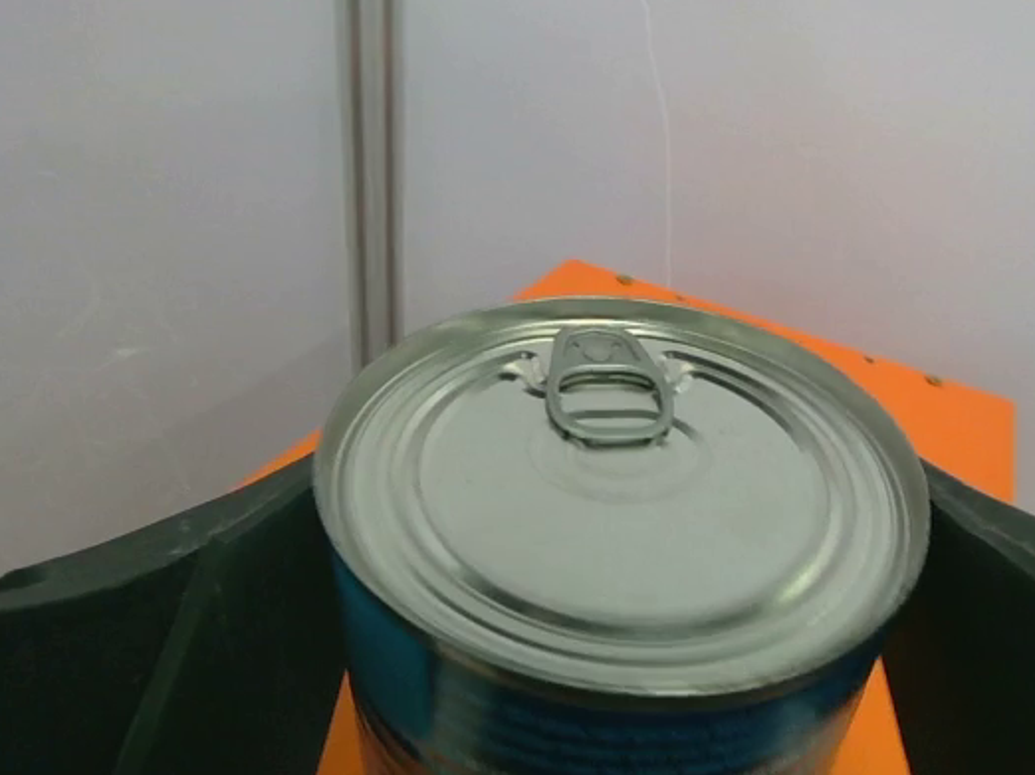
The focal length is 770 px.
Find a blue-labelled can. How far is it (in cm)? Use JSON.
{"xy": [627, 526], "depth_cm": 9.4}
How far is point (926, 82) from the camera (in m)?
0.390
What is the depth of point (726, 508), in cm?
9.9
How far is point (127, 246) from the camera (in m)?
0.405
